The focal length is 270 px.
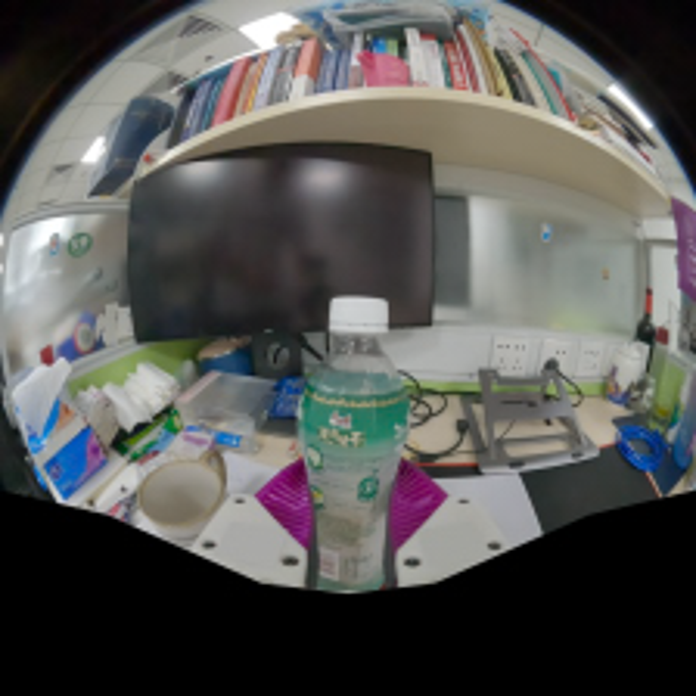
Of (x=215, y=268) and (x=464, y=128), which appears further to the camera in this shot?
(x=215, y=268)

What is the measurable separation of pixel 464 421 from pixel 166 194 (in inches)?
25.74

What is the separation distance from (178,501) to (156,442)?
0.181 metres

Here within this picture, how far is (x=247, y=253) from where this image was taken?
1.294 ft

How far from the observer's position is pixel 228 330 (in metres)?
0.431

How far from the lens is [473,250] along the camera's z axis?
471 mm

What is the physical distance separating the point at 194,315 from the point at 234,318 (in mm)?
76

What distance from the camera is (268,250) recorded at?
39.8cm

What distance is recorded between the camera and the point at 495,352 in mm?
483

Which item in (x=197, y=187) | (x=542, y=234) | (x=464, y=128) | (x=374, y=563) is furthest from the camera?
(x=542, y=234)

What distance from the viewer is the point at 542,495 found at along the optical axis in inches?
9.23

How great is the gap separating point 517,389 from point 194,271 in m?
0.640

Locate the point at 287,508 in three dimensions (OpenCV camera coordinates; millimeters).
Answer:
(-25, 65, 93)

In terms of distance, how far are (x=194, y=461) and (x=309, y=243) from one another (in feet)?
1.123

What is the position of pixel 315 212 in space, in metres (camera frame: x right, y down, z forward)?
(-0.052, -0.210, 0.388)

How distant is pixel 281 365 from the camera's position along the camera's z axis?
0.572 metres

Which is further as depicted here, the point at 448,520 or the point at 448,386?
the point at 448,386

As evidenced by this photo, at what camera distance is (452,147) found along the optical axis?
337 millimetres

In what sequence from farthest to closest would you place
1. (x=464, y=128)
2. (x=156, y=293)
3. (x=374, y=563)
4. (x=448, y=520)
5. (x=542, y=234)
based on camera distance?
(x=542, y=234), (x=156, y=293), (x=464, y=128), (x=374, y=563), (x=448, y=520)

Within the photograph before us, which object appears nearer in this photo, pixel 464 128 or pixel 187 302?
pixel 464 128

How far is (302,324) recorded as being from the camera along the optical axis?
0.445 m

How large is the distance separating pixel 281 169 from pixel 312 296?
0.221 meters

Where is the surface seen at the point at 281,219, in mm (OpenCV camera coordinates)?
(-106, -201, 384)
